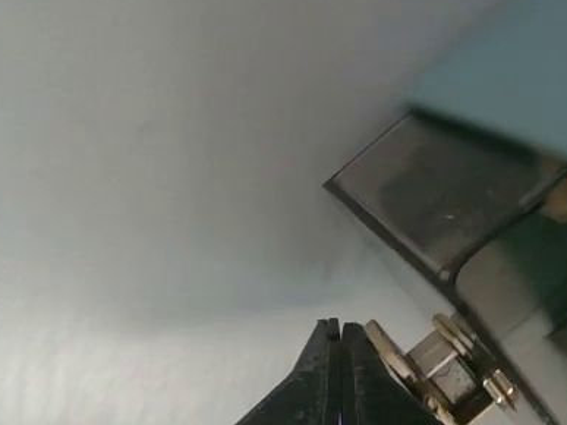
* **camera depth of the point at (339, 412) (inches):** 4
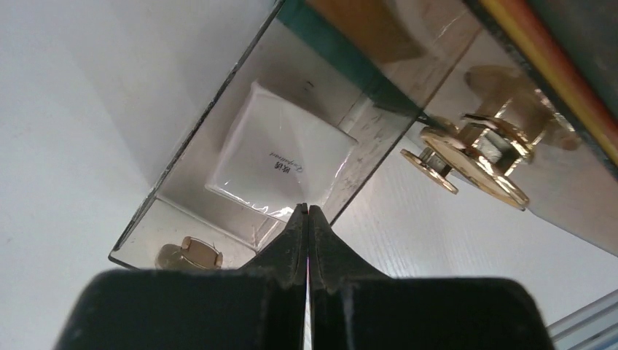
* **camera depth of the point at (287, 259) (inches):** 3
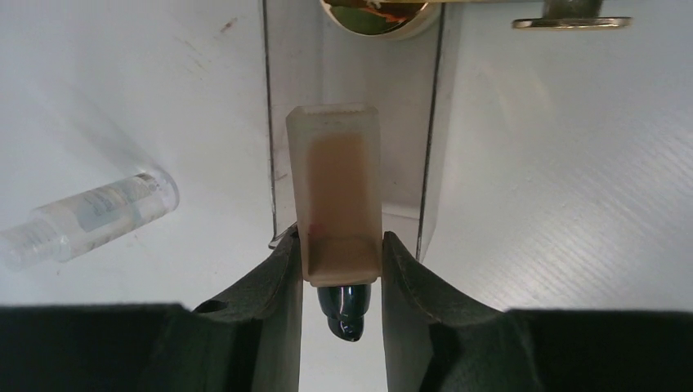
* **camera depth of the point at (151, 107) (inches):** 11
